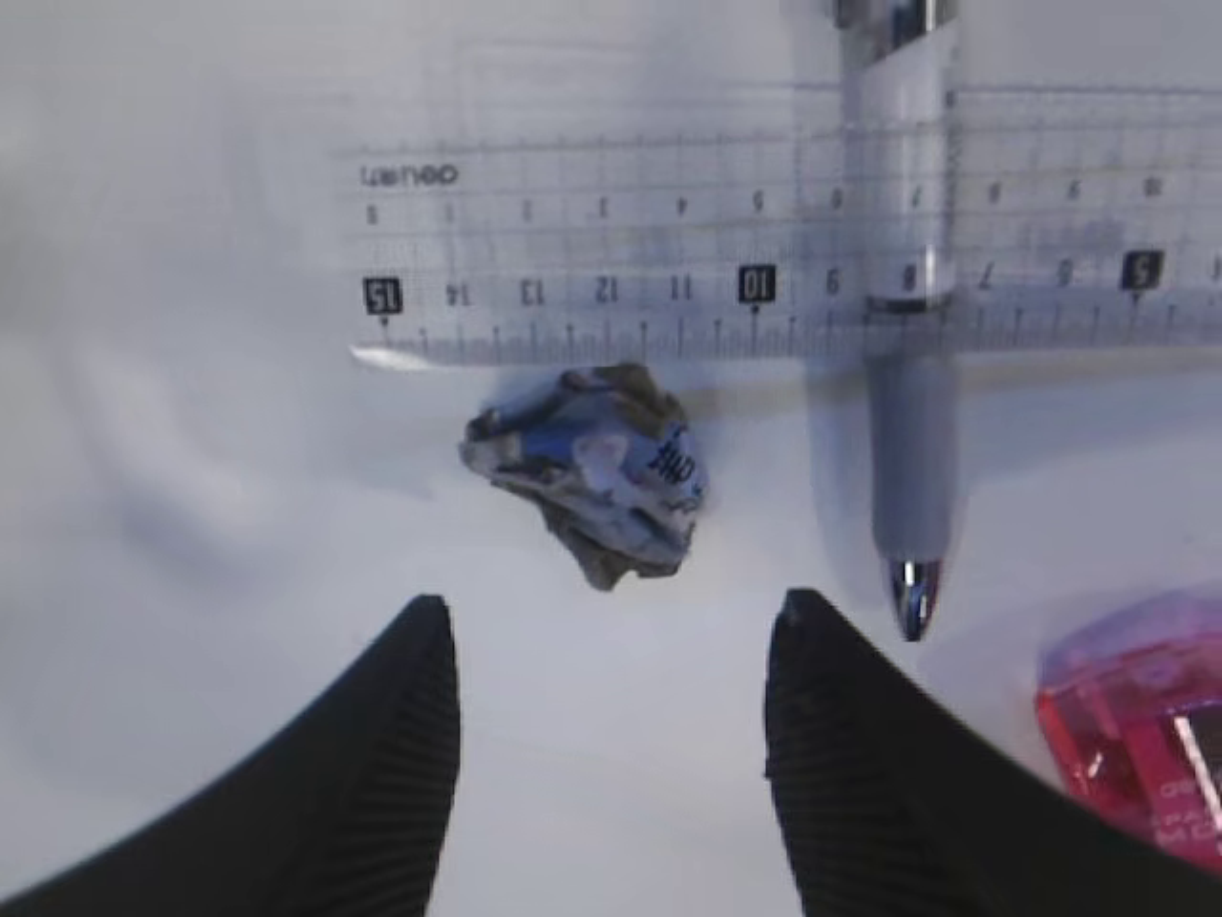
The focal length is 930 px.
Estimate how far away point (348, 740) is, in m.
0.08
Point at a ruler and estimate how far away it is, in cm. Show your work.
Position in the image: (652, 247)
Edges: (774, 129), (779, 357)
Size in the image = √((779 - 774)² + (357 - 129)²) = 228 px
Real size ≈ 3.1 cm
Depth = focal length × real size / size in the image = 930 × 3.1 / 228 = 12.6 cm
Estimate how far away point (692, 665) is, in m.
0.17
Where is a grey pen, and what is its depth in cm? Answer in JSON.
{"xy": [902, 42], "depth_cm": 11.8}
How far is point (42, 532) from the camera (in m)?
0.18
